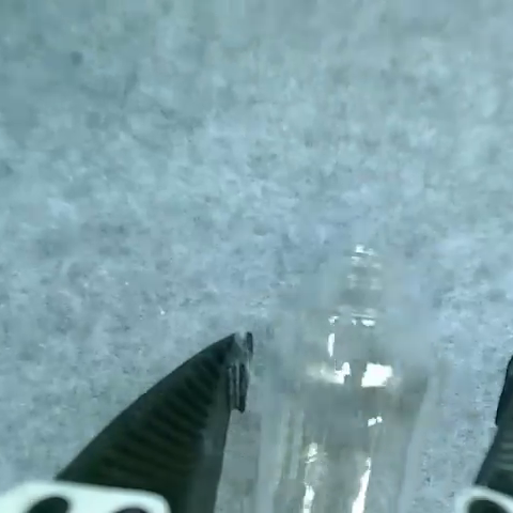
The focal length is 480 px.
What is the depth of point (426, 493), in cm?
16.2
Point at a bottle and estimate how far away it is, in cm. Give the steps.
Location: (351, 387)
Opposite edges: (264, 376), (439, 386)
Size in pixels = √((439 − 264)² + (386 − 376)²) = 175 px
True size ≈ 5.3 cm
Distance = focal length × true size ÷ size in pixels = 480 × 5.3 ÷ 175 = 14.5 cm
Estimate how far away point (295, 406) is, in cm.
14.5
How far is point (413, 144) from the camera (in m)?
0.12
